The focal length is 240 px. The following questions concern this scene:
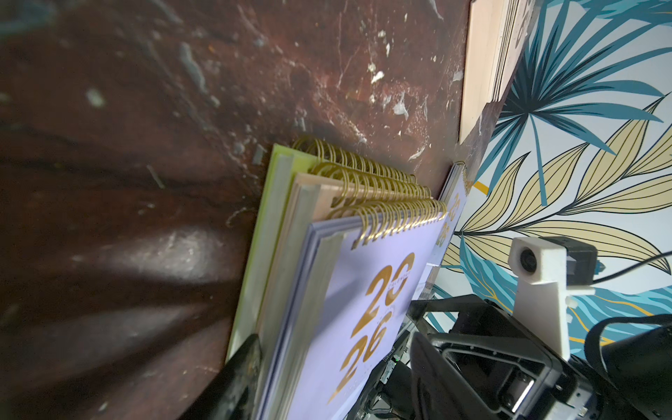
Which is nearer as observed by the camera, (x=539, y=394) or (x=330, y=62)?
(x=330, y=62)

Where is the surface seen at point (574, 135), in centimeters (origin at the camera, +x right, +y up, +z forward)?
(49.6, 14.3, 48.7)

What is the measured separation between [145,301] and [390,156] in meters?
0.155

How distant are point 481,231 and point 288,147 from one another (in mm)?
628

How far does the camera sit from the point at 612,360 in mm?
197

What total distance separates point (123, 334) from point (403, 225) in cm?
11.5

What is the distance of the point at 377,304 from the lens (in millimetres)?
135

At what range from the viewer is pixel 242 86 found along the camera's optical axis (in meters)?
0.076

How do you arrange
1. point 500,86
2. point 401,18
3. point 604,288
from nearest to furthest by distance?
point 401,18
point 500,86
point 604,288

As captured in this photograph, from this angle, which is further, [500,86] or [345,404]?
[500,86]

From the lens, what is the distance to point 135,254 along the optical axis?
6.9 cm

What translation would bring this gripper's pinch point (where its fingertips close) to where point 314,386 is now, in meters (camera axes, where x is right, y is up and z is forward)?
(-0.009, -0.023, 0.008)

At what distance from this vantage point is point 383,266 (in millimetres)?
117

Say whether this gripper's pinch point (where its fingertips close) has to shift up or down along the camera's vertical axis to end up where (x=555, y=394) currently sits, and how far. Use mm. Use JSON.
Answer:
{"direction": "down", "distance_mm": 75}

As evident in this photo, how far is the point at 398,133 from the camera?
17.0 centimetres

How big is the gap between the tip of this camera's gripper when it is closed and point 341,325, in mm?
7

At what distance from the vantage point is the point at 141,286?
0.238 ft

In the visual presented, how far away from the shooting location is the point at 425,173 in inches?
9.77

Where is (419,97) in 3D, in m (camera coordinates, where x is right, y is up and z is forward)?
(0.064, 0.079, 0.178)

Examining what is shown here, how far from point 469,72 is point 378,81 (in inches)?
6.62

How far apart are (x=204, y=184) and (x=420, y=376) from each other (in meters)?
0.098

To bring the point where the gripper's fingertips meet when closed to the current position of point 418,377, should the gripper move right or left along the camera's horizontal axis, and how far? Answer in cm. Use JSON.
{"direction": "right", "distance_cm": 3.1}

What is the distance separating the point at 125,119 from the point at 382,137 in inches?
5.14

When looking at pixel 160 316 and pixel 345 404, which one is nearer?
pixel 160 316

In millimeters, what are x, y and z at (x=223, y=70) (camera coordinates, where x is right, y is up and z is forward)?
(-34, 39, 70)

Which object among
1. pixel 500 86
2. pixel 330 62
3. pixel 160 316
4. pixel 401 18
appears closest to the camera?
pixel 160 316

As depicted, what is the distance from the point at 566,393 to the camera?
16.6 cm
